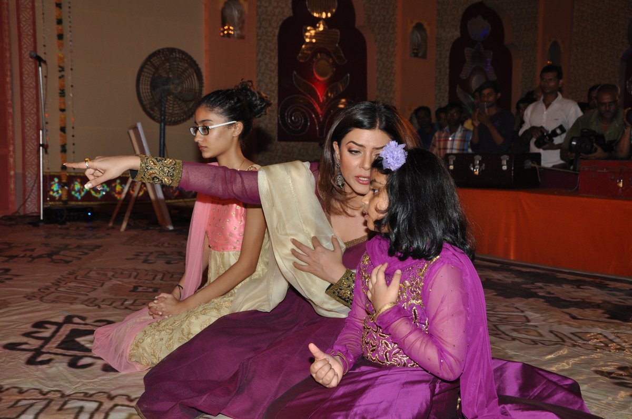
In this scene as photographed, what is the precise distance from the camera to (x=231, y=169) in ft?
6.98

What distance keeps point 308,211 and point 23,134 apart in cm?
662

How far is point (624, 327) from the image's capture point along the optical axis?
3.25m

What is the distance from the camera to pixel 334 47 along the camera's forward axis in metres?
9.73

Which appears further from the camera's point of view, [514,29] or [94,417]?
[514,29]

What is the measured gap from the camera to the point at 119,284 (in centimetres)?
412

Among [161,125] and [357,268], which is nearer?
[357,268]

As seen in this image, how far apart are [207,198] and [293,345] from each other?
1.00 meters

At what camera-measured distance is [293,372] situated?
1.94 metres

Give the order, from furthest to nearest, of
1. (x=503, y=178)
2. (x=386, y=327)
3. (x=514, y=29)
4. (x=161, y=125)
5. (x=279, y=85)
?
(x=514, y=29)
(x=279, y=85)
(x=161, y=125)
(x=503, y=178)
(x=386, y=327)

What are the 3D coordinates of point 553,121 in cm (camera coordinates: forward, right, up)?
(604, 253, 94)

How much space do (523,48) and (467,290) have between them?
11290 mm

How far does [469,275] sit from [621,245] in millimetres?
3206

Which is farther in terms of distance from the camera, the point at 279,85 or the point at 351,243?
the point at 279,85

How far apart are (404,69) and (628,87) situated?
579 cm

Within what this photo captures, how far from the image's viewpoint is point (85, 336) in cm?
297

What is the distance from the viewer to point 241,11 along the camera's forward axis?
8727 millimetres

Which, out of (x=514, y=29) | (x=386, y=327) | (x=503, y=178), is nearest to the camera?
(x=386, y=327)

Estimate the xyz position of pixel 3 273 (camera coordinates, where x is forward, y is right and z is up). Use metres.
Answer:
(4.32, -2.37, -0.49)

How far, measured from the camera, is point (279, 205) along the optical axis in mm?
2275

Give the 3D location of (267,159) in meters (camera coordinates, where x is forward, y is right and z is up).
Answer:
(9.25, -0.79, 0.82)

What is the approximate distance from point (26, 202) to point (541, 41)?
986 centimetres

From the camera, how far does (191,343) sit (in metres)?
2.14
